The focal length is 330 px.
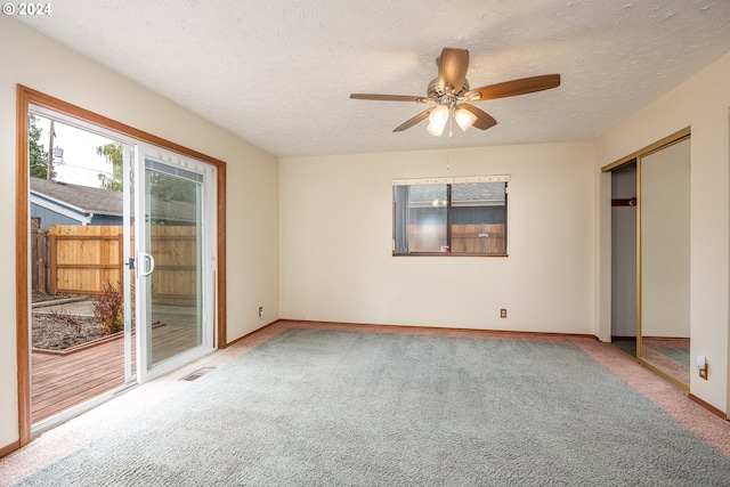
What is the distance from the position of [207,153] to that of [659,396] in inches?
179

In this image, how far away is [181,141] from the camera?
3.15 metres

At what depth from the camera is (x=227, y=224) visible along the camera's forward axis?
381cm

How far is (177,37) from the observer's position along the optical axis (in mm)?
2020

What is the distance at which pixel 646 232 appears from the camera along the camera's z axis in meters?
3.22

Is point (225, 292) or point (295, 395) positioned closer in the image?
point (295, 395)

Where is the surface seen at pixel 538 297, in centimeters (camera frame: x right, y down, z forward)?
(223, 69, 428)

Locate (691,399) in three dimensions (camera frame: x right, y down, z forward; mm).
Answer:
(2434, 1164, 2484)

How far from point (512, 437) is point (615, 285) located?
295cm

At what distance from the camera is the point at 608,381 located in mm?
2816

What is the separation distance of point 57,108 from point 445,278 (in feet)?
13.4

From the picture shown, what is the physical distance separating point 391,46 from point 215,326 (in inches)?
127

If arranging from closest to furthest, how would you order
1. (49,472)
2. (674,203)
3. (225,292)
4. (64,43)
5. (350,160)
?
(49,472)
(64,43)
(674,203)
(225,292)
(350,160)

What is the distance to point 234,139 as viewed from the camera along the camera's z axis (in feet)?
12.9

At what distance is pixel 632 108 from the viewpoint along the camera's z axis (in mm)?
3125

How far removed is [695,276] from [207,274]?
4.33 metres

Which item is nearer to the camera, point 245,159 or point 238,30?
point 238,30

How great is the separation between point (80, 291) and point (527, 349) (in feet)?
21.7

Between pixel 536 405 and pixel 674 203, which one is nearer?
pixel 536 405

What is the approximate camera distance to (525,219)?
4305mm

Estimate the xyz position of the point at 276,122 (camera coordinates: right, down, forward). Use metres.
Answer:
(-0.93, -1.27, 3.52)

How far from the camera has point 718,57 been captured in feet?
7.34

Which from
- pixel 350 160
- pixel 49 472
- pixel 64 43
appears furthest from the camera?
pixel 350 160
